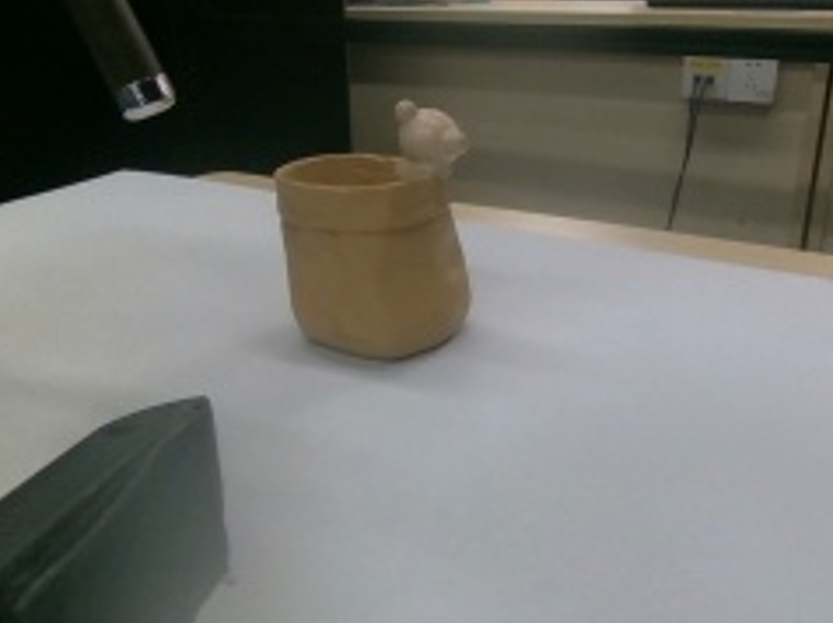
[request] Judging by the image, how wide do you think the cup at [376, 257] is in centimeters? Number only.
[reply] 7.4
